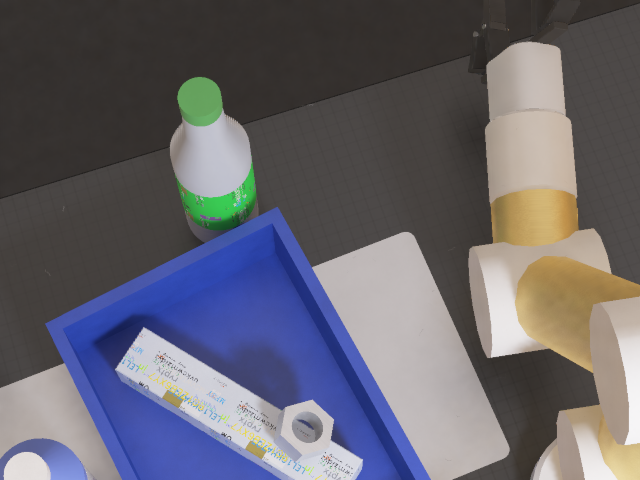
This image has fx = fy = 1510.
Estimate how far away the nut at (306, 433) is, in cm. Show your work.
Real span ≈ 4.3 cm
Edges: (282, 411), (324, 450)
Span in the image = √((324 - 282)² + (450 - 411)²) = 57 px
Depth = focal length × real span / span in the image = 1510 × 4.3 / 57 = 113.9 cm
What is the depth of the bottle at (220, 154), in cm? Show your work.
Real span ≈ 5.8 cm
Edges: (173, 167), (249, 147)
Span in the image = √((249 - 173)² + (167 - 147)²) = 79 px
Depth = focal length × real span / span in the image = 1510 × 5.8 / 79 = 110.9 cm
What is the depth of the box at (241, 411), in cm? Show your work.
Real span ≈ 4.6 cm
Edges: (223, 443), (253, 393)
Span in the image = √((253 - 223)² + (443 - 393)²) = 58 px
Depth = focal length × real span / span in the image = 1510 × 4.6 / 58 = 119.8 cm
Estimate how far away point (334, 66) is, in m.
1.998
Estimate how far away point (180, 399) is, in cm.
116.3
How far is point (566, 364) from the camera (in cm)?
121.3
